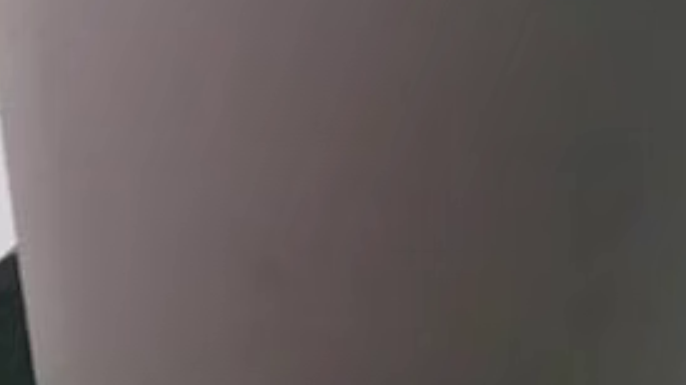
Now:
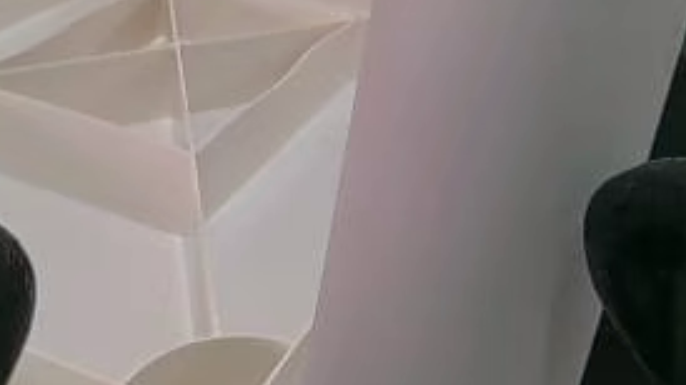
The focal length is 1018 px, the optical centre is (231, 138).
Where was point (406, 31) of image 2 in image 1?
moved
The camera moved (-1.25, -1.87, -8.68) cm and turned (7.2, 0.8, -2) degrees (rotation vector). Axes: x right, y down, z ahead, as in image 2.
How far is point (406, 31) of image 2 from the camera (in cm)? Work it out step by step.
In image 1: it moved, so can't triangulate
Depth ~ 10.2 cm
